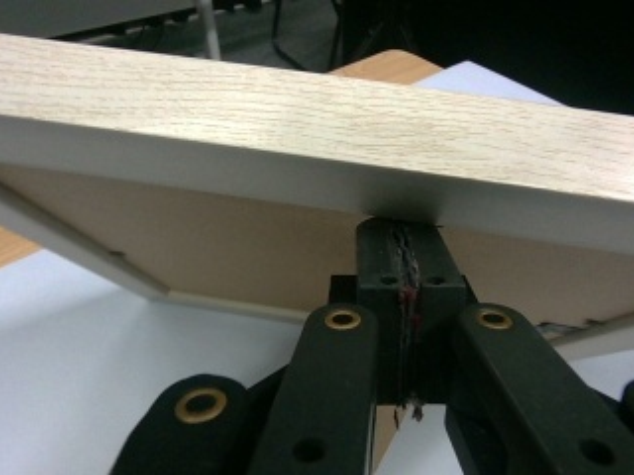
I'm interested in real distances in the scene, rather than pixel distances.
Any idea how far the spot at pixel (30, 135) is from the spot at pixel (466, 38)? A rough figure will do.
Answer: Best guess: 1.39 metres.
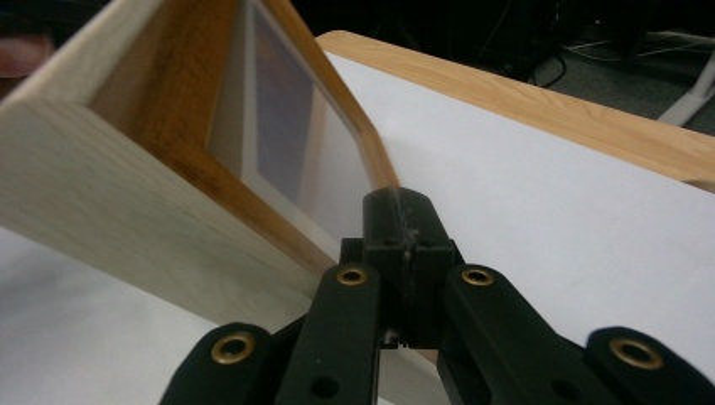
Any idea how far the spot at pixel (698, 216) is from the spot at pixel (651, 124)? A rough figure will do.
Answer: Best guess: 0.14 metres.
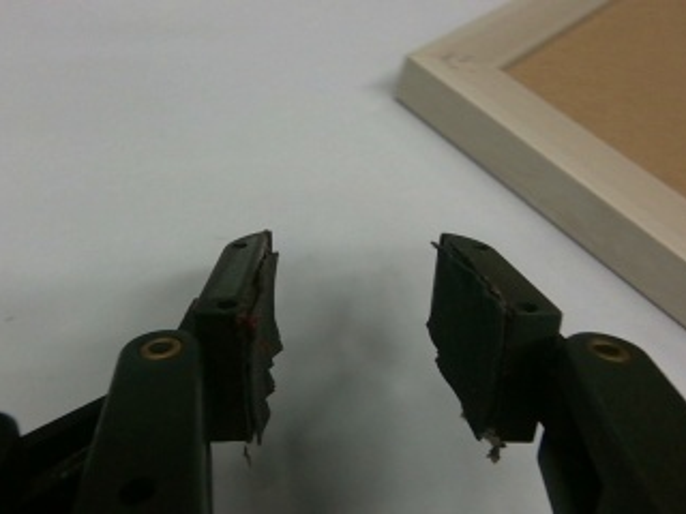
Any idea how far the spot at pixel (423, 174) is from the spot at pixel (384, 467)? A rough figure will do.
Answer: Best guess: 0.09 metres.
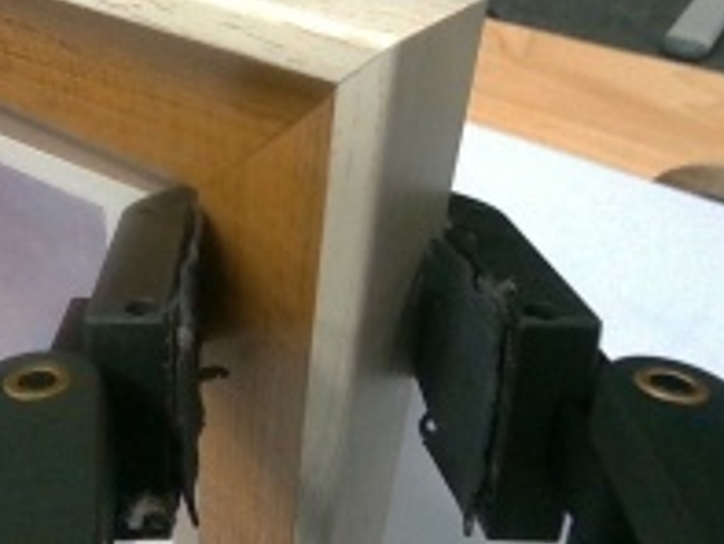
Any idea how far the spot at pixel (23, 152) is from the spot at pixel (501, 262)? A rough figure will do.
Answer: Best guess: 0.06 metres.
